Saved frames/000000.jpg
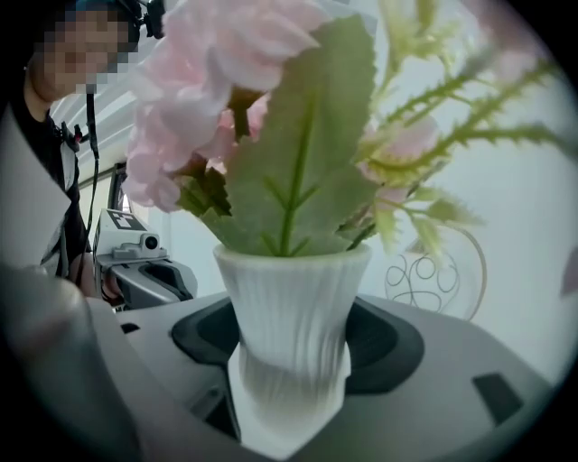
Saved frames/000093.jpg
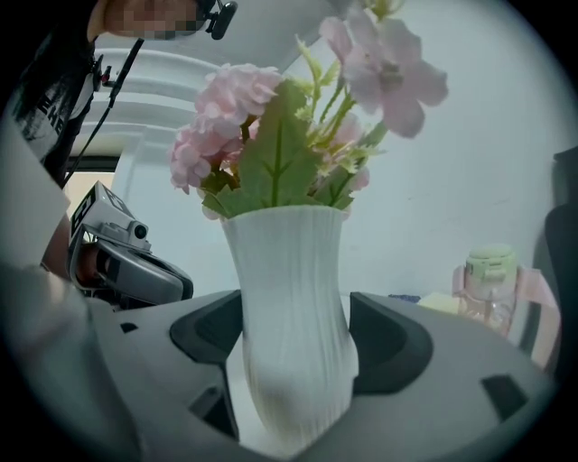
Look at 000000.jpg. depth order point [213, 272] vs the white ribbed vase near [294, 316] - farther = point [213, 272]
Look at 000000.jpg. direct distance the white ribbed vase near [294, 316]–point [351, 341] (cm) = 4.8
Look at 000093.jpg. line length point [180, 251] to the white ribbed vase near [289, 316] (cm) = 96.6
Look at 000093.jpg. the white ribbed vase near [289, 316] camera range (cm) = 5.8
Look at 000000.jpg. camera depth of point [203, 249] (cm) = 56.5
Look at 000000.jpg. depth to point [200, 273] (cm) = 56.1
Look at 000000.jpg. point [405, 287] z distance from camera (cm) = 15.6
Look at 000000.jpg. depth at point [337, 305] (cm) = 5.9
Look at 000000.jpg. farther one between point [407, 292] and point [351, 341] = point [407, 292]
